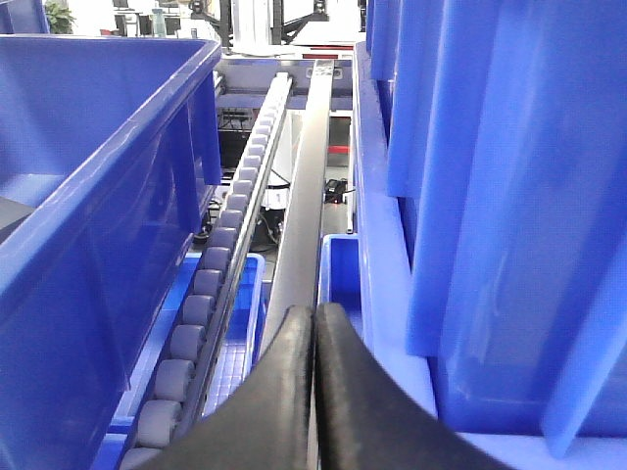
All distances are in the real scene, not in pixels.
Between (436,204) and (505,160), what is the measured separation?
2.2cm

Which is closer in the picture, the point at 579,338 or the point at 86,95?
the point at 579,338

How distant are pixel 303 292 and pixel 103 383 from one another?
0.16 meters

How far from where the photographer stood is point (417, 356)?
16.0 centimetres

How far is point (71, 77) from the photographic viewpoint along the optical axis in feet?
1.78

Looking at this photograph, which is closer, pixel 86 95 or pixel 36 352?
pixel 36 352

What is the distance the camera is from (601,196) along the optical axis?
113mm

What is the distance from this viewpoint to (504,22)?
0.443ft

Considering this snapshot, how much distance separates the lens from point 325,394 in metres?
0.09

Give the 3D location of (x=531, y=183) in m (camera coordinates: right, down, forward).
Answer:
(0.047, -0.008, 0.105)

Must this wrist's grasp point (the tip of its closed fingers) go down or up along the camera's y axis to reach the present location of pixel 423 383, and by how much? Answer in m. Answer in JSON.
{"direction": "down", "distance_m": 0.021}

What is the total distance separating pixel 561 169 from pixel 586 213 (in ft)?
0.07

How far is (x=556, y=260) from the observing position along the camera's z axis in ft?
0.37

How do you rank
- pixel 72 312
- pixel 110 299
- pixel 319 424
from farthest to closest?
pixel 110 299 > pixel 72 312 > pixel 319 424

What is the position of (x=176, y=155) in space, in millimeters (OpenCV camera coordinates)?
(-119, -57, 423)

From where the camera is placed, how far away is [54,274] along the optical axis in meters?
0.23

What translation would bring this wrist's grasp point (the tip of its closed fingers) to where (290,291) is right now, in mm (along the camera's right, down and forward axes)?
(-19, 30, 283)

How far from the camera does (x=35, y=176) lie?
1.978 ft

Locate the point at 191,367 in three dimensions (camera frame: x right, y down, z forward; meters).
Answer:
(-0.093, 0.114, 0.372)

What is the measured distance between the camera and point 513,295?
0.380 feet

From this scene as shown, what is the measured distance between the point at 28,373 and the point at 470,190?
20.8 centimetres

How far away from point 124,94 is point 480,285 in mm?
521

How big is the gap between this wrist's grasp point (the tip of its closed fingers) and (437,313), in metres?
0.05

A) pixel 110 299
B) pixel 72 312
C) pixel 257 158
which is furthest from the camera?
pixel 257 158

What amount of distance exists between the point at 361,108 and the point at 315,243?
149mm

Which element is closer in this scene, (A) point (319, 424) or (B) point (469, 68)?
(A) point (319, 424)

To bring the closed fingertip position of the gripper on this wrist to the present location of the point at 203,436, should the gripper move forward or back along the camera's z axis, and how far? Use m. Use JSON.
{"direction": "back", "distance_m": 0.056}
